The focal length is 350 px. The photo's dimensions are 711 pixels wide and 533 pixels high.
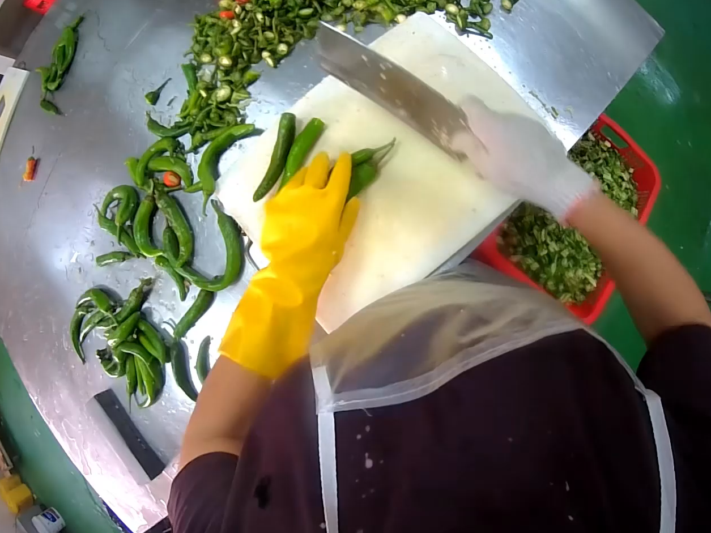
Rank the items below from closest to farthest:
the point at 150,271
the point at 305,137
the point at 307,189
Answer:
the point at 307,189
the point at 305,137
the point at 150,271

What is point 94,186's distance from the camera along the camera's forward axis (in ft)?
1.889

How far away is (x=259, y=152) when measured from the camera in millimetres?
478

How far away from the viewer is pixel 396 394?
0.668ft

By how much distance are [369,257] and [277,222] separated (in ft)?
0.460

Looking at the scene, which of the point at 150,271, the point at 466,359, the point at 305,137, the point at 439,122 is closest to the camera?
the point at 466,359

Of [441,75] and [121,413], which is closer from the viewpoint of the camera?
[441,75]

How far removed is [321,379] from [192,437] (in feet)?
0.567

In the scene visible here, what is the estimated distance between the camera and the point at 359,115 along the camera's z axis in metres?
0.461

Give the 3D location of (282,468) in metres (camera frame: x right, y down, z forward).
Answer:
(-0.045, 0.127, 0.189)

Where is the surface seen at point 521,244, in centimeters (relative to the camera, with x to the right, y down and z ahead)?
(46.0, -7.0, 88.7)

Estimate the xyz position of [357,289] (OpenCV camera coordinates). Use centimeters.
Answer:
(0.3, 3.1, 47.4)

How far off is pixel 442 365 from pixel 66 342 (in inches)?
34.33

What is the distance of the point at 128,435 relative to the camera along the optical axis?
1.845ft

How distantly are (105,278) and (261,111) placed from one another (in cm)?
44.8

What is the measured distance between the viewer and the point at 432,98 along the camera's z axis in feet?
1.024

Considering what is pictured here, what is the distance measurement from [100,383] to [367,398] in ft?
2.364

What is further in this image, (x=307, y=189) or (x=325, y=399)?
(x=307, y=189)

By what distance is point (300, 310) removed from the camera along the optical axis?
36.7 centimetres

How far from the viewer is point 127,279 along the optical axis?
1.850 ft

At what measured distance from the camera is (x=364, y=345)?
0.247m

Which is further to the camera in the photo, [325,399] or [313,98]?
[313,98]

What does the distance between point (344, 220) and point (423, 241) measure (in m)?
0.113
